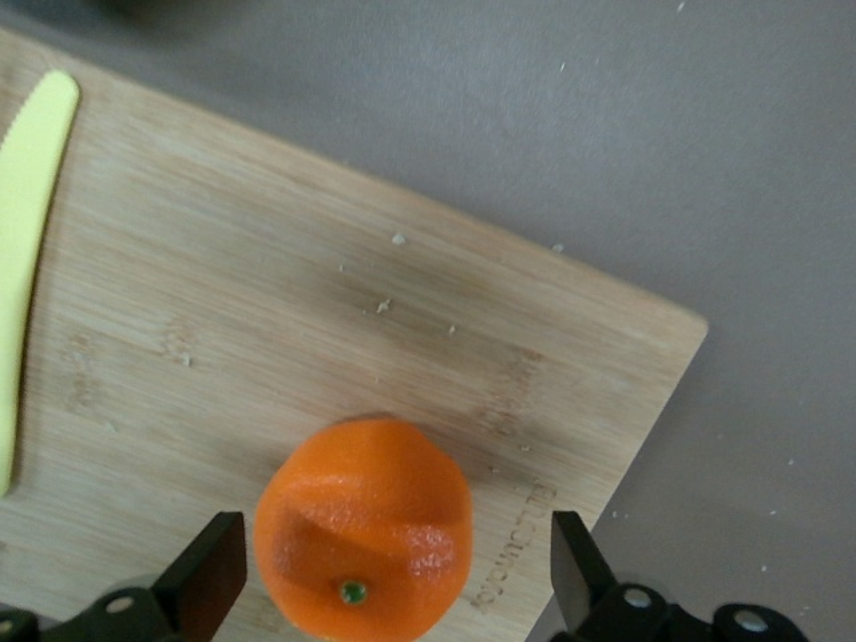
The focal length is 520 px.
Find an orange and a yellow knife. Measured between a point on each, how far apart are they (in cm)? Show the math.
Orange: at (364, 534), depth ≈ 15.1 cm
Yellow knife: at (34, 143), depth ≈ 17.2 cm
Difference in the image plane ≈ 16.6 cm
Depth difference = 17.2 - 15.1 = 2.1 cm
Straight-line distance = √(difference in the image plane² + depth difference²) = √(16.6² + 2.1²) = 16.7 cm
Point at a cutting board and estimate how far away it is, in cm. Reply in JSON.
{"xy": [245, 293], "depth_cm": 18.7}
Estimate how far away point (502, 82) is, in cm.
17.7
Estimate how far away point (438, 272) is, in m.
0.18
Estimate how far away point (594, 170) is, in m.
0.18
